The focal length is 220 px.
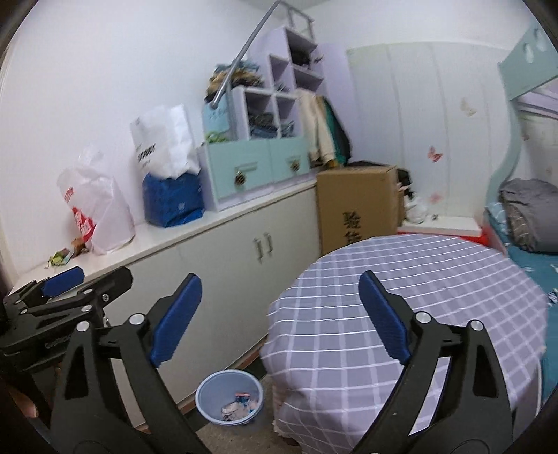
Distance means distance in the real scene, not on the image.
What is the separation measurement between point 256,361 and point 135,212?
100.0 cm

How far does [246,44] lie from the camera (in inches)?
37.89

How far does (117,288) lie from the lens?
10.8 centimetres

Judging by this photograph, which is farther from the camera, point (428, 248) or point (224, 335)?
point (224, 335)

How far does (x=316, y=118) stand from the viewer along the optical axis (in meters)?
1.34

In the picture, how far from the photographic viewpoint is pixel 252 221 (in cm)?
92.0

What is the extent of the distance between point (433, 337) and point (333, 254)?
19.83 inches

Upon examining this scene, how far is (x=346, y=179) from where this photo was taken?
3.761 ft

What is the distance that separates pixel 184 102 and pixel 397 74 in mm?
1623

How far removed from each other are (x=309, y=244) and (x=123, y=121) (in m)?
1.28

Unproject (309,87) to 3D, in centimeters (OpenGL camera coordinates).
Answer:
(25.8, 116.7, -170.3)

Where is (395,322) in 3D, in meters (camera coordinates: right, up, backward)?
(0.046, -0.043, -0.069)

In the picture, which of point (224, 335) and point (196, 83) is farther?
point (196, 83)

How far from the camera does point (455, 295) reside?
277 mm

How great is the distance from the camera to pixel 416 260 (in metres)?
0.43

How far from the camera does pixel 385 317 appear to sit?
0.08 metres

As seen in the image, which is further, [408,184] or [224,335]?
[408,184]
